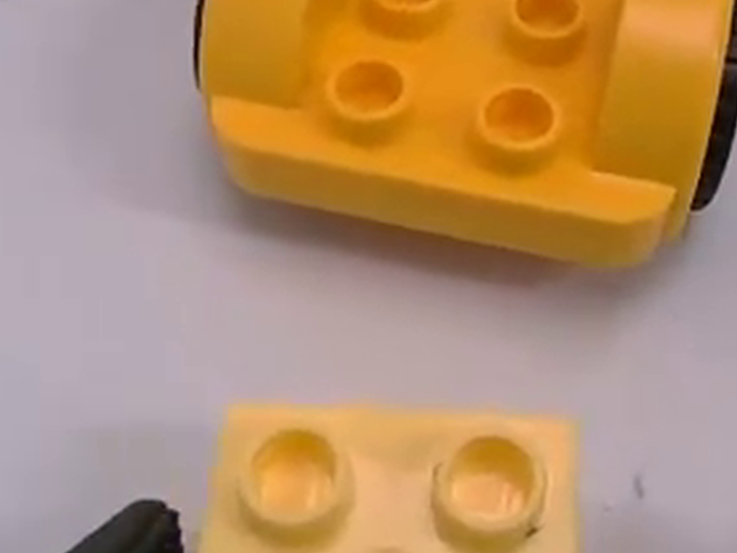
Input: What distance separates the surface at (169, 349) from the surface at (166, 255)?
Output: 0.013 m
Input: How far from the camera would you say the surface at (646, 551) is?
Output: 0.108 m
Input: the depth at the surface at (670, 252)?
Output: 0.125 m
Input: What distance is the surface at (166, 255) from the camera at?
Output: 0.129 m
